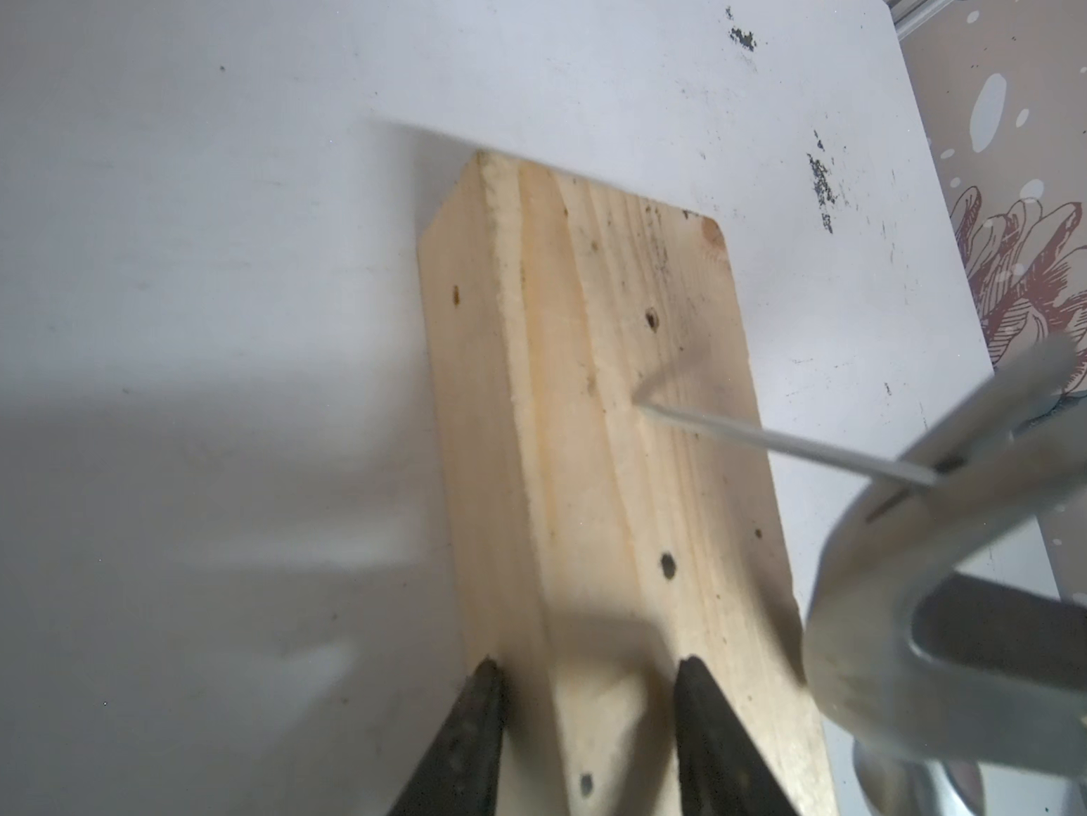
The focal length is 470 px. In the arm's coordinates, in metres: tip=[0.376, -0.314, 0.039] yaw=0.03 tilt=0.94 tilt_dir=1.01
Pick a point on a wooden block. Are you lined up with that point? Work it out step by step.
Wooden block: pixel (619, 552)
Spot straight below the gripper: (586, 680)
Offset right in the picture ≈ 0.000 m
Offset up in the picture ≈ 0.023 m
Picture right, in the arm's axes = (cos(yaw), sin(yaw)) = (cos(0.03), sin(0.03)) = (1.000, 0.030)
Picture up, in the arm's axes = (-sin(yaw), cos(yaw)) = (-0.030, 1.000)
Move = offset right * picture right + offset up * picture up = 0.000 * (1.000, 0.030) + 0.023 * (-0.030, 1.000) = (-0.001, 0.023) m
Goal = tip + move = (0.376, -0.314) + (-0.001, 0.023) = (0.375, -0.291) m
Length of the move = sqrt((-0.001)^2 + 0.023^2) = 0.023 m
Lined up (within 0.02 m)? 0.023 >= 0.02, so no
